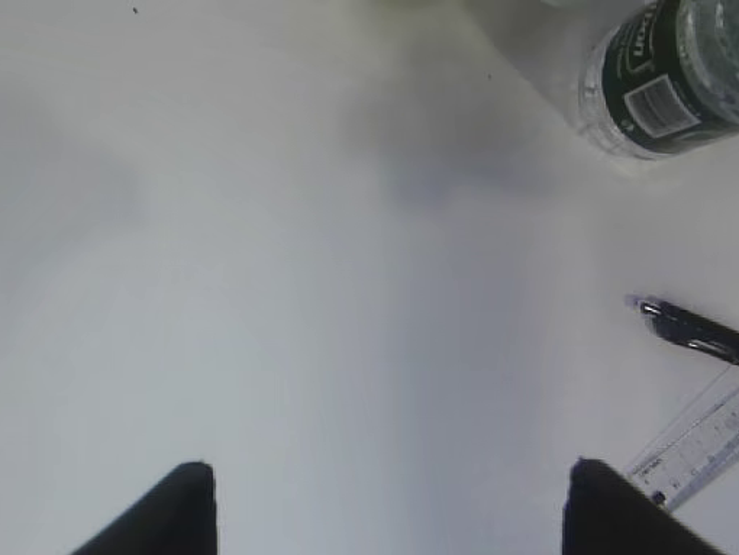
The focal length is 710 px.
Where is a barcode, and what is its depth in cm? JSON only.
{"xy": [657, 107], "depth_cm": 26.3}
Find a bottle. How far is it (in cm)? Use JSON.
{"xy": [691, 73], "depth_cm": 23.6}
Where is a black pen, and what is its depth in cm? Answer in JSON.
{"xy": [675, 325], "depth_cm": 32.6}
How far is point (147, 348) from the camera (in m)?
0.297
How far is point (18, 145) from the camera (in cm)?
28.6
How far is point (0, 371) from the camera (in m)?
0.290
